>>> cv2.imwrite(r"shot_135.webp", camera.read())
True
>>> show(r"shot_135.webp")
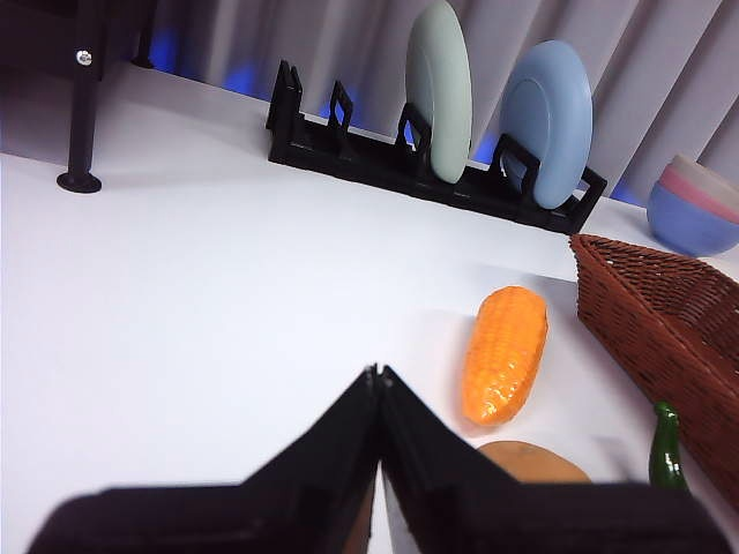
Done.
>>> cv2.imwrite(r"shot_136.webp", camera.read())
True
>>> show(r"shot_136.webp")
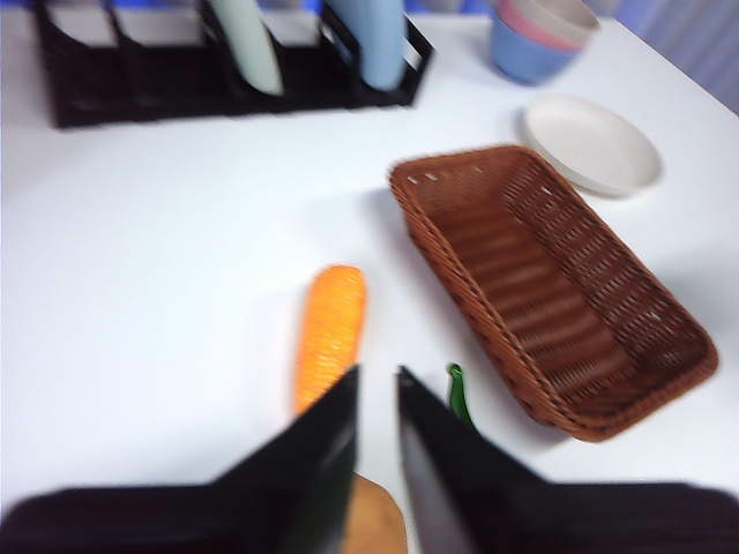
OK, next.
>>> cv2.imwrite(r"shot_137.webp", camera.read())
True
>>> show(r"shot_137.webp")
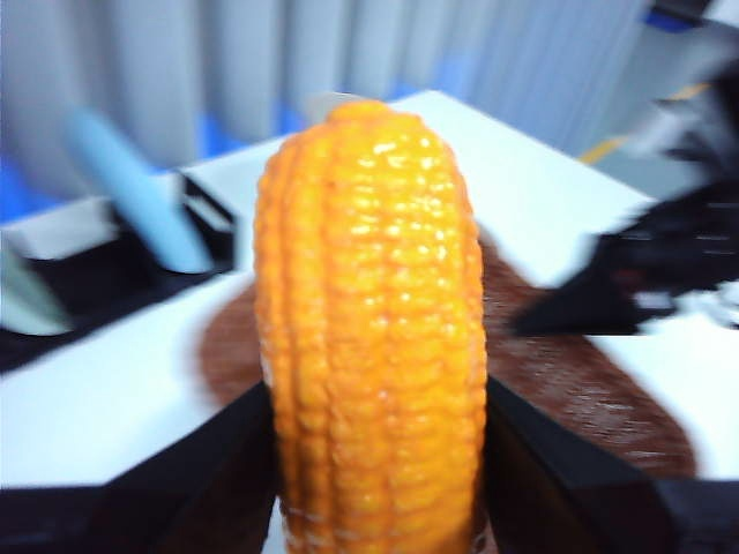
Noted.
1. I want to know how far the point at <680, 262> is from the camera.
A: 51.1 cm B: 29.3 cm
B
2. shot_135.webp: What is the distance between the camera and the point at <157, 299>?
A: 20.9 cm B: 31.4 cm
B
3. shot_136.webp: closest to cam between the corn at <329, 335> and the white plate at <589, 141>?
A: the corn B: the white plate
A
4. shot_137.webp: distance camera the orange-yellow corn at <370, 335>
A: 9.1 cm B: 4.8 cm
A
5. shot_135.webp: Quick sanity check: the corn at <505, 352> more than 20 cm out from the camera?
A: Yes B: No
A
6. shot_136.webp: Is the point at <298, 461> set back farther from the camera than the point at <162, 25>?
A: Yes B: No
B
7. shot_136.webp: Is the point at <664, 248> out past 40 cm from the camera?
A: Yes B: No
A
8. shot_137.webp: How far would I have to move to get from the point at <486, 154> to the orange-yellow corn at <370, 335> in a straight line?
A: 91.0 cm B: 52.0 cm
A
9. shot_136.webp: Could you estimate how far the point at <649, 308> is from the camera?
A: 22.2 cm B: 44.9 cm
B
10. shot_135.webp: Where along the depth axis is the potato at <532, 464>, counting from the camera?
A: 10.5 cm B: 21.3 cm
B
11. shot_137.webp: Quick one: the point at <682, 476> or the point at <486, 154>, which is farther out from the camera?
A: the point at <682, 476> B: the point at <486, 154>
B
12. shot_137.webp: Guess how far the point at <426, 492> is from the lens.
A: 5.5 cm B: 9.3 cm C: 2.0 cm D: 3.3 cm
B
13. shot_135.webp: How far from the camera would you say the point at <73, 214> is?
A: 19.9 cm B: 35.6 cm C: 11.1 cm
B
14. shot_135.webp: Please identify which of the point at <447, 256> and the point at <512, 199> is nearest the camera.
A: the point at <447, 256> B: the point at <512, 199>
A
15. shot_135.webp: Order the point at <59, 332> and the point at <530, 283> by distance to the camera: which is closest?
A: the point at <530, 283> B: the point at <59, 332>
B
